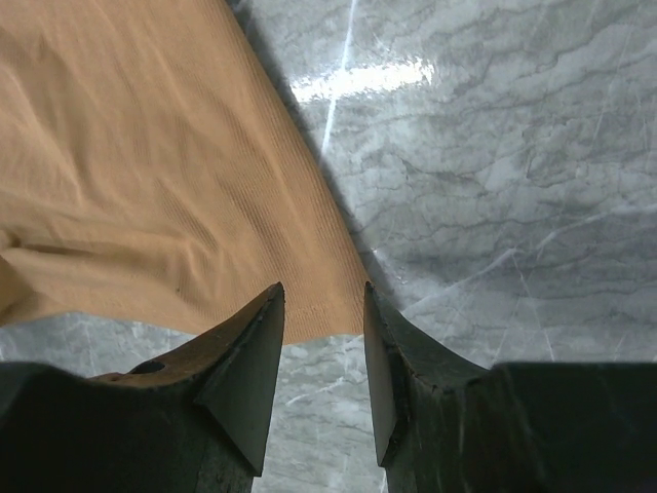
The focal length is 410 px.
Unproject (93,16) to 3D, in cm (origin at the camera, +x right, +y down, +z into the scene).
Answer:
(-12.2, -11.4, 20.0)

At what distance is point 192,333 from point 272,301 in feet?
0.437

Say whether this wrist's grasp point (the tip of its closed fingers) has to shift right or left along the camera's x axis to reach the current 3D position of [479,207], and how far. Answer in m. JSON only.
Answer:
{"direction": "right", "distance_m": 0.059}

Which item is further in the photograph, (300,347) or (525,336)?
(300,347)

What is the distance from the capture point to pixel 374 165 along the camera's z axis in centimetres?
16.3

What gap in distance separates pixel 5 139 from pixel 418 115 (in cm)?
27.7

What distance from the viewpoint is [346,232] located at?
17.6 centimetres

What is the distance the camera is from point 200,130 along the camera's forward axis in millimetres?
194

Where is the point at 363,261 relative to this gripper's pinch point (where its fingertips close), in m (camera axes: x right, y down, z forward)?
(0.017, -0.011, 0.029)

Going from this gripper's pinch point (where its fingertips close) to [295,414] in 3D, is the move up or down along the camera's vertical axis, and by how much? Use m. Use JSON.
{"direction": "down", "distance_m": 0.078}

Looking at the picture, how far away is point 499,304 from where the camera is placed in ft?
0.519

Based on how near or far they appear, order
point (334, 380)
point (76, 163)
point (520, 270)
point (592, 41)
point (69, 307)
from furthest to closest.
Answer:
point (69, 307) → point (76, 163) → point (334, 380) → point (520, 270) → point (592, 41)

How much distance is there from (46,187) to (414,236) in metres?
0.245

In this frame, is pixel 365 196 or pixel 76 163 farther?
pixel 76 163

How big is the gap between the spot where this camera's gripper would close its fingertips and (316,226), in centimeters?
4.2

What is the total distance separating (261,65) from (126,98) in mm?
86

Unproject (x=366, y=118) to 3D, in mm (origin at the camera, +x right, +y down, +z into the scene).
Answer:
(12, -49, 158)

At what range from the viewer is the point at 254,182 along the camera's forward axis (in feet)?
0.624

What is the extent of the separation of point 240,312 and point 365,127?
88 millimetres

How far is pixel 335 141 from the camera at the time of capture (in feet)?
0.546

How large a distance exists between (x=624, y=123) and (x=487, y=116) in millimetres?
41

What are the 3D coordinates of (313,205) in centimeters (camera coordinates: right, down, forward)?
(-1.0, -1.7, 17.9)

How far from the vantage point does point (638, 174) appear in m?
0.126

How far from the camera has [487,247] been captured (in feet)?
0.503

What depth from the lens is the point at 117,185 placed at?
0.231 m

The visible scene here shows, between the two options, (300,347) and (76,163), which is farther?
(76,163)

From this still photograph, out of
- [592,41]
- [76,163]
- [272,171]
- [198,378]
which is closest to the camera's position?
[198,378]
